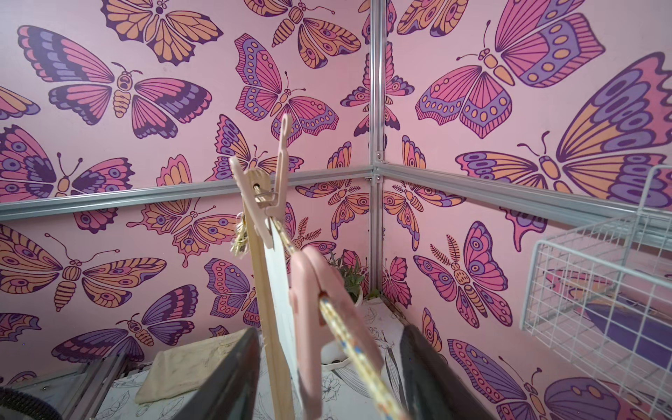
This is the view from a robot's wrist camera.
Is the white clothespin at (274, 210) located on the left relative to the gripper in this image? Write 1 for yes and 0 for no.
1
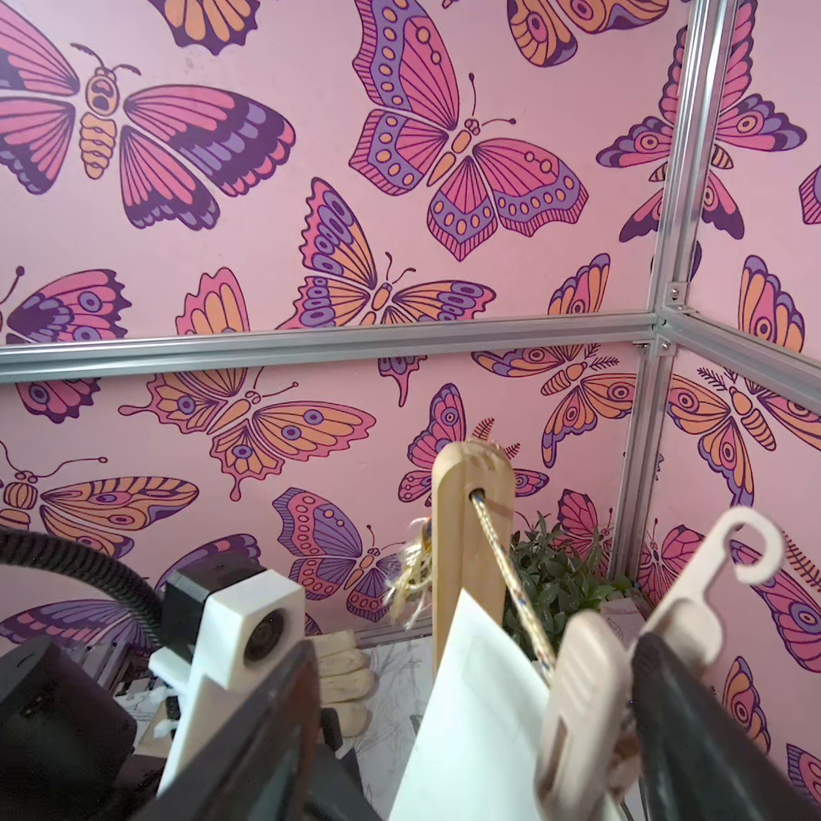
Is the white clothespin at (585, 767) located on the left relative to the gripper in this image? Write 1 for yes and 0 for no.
0
